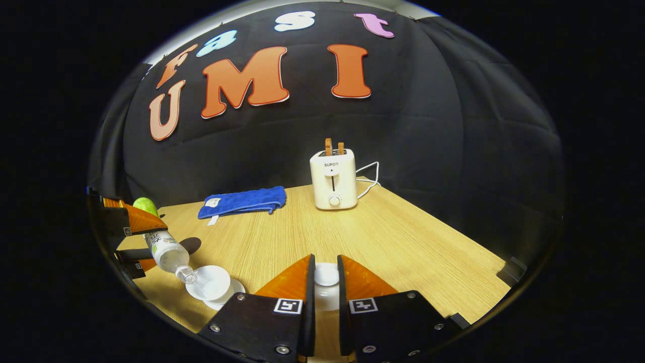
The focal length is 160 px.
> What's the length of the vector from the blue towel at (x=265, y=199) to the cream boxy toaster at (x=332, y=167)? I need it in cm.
29.0 cm.
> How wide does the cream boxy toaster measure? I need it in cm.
12.2 cm.
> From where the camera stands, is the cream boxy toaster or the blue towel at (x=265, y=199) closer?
The cream boxy toaster.
